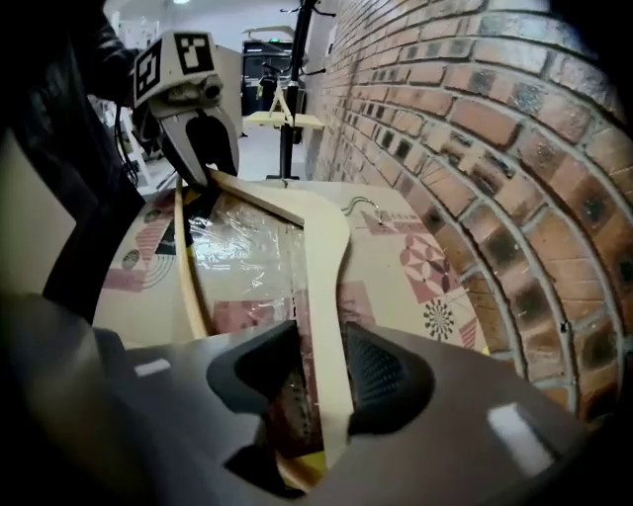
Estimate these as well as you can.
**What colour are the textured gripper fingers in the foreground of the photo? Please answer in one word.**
Black

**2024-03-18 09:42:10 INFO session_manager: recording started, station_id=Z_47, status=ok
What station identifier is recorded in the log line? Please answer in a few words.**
Station identifier Z_47

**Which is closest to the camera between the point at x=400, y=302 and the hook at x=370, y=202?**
The point at x=400, y=302.

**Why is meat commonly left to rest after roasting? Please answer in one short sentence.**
Resting helps the meat retain its juices when it is carved.

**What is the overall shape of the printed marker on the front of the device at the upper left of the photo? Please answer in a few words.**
Roughly square

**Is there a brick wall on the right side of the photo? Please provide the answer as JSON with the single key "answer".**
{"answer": "yes"}

